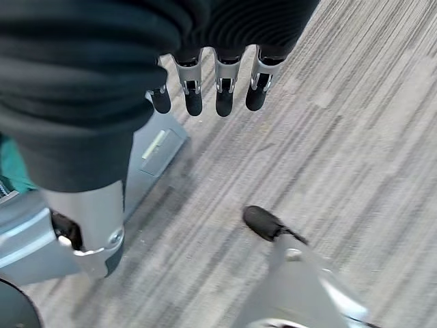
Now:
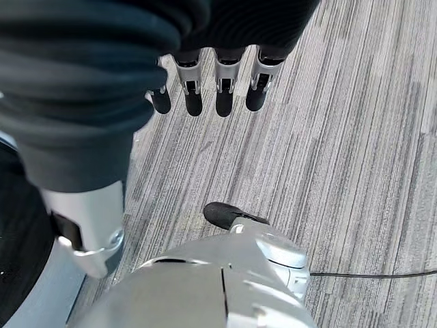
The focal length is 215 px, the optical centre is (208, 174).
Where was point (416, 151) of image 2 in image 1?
out of view
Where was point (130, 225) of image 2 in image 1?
[170, 197]
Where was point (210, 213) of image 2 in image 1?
[250, 216]
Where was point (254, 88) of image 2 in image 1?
on the gripper
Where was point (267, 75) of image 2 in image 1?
on the gripper
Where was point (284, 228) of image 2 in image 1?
[324, 256]
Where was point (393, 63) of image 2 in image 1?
out of view
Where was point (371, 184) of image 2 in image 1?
out of view
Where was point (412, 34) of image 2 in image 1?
out of view
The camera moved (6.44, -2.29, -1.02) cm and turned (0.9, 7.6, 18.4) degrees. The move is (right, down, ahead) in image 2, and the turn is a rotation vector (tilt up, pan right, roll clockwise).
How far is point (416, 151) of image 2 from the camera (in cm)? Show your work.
Match in image 1: out of view, so can't triangulate
Estimated depth ≈ 62.1 cm
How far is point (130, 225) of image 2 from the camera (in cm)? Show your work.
Match in image 1: (170, 197)
Lens distortion: small
Corrected for the turn = (170, 197) rotated by (-0.9, -7.6, -18.4) degrees = (150, 217)
Shift in x = 150 - 130 = 20 px
Pixels from centre = 150 - 208 = -58 px
Depth = (focal length · move right - pixels from centre · move ahead) / shift = (215 · 6.44 - (-58) · (-1.02)) / 20 = (1384.6 - 59.16) / 20 = 1325.44 / 20 = 66.3 cm
